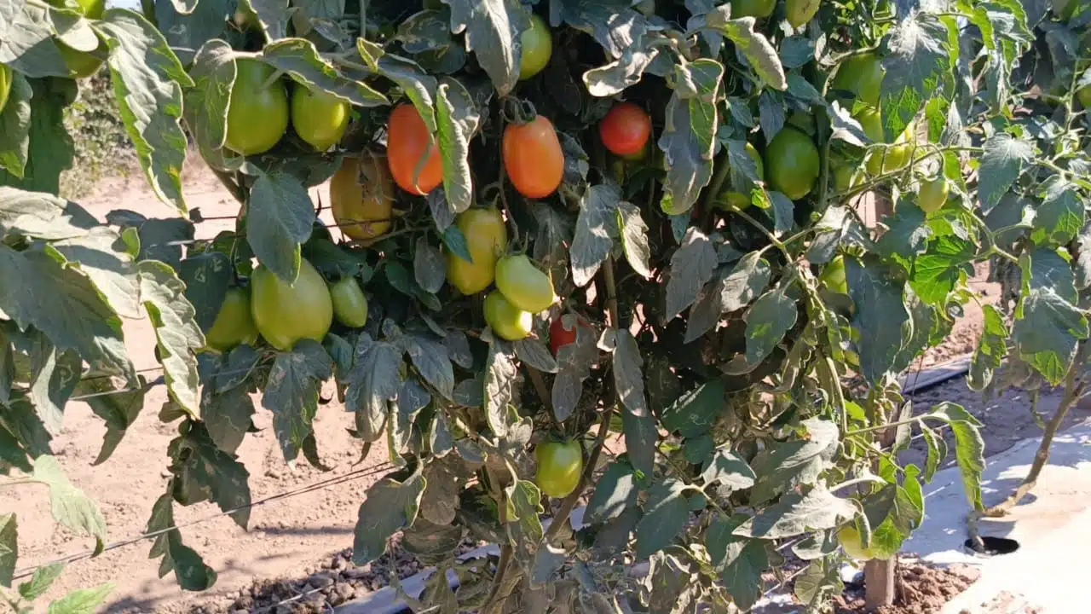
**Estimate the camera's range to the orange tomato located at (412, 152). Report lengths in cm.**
about 88.1 cm

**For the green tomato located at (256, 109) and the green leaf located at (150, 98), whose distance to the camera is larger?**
the green tomato

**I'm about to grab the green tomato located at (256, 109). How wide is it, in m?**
about 0.040 m

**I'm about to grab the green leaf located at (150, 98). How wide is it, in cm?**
about 4.4 cm

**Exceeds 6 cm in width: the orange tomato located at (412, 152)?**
no

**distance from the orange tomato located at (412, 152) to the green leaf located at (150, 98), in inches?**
about 8.5 in

